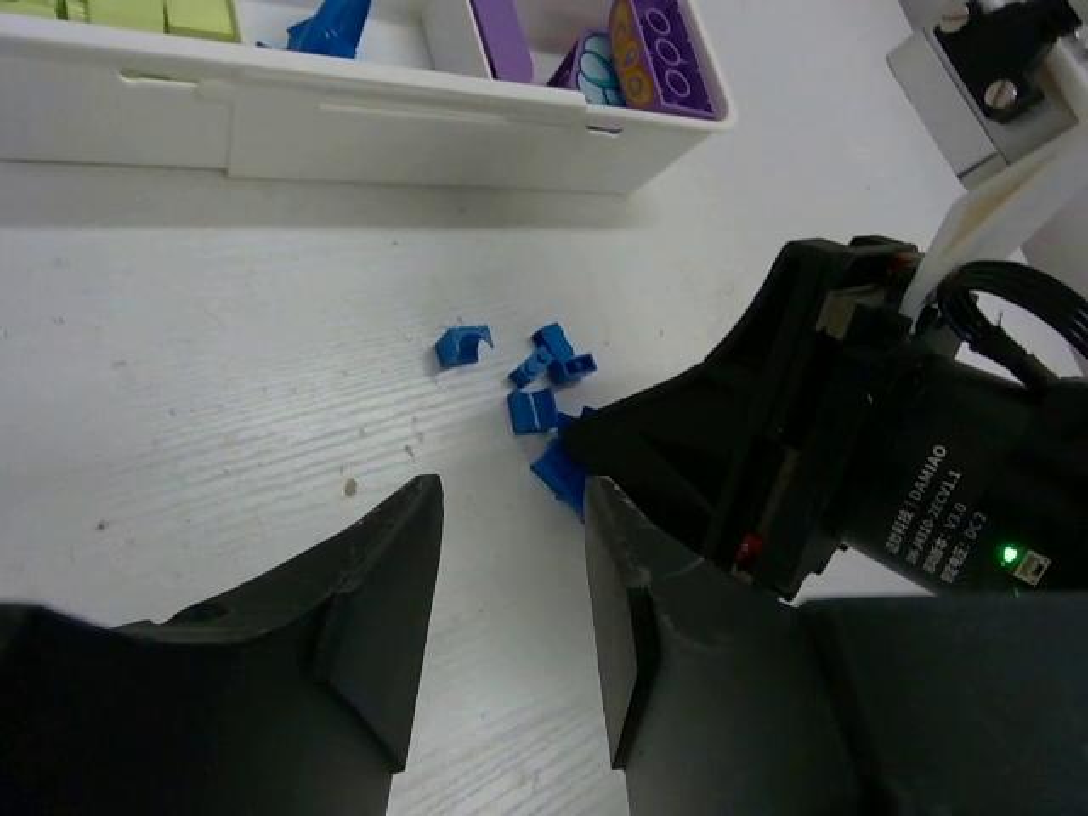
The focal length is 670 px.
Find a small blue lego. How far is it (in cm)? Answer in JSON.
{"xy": [534, 412], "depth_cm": 25.6}
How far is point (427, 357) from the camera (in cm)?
24.8
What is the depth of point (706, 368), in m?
0.190
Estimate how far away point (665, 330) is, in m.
0.311
